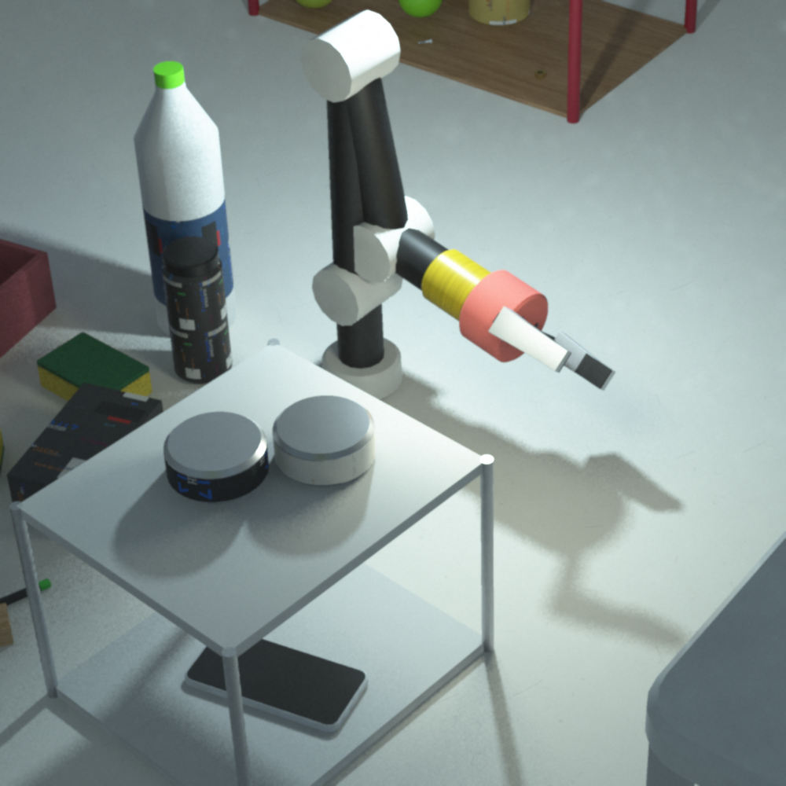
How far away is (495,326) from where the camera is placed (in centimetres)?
182.9

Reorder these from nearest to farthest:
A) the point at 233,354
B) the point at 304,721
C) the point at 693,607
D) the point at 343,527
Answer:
the point at 343,527 < the point at 304,721 < the point at 693,607 < the point at 233,354

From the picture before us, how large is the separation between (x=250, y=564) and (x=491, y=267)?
31.11 inches

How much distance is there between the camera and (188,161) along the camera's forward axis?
2.035 metres

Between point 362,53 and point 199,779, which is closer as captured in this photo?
point 199,779

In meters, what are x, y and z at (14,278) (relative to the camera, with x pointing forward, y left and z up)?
(2.144, 0.409, 0.124)

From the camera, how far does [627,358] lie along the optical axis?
2118 mm

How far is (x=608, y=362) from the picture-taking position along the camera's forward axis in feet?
6.936

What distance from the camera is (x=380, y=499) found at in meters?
1.614

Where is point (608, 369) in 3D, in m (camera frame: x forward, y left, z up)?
(1.903, -0.207, 0.023)

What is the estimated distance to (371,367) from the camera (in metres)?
2.064

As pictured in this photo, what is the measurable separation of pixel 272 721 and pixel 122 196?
35.47 inches

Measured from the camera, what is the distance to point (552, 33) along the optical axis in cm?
268.9

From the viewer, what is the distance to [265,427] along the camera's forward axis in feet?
5.555

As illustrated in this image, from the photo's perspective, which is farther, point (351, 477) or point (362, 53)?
point (362, 53)

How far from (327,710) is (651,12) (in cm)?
136.9

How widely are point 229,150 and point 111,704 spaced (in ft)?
3.121
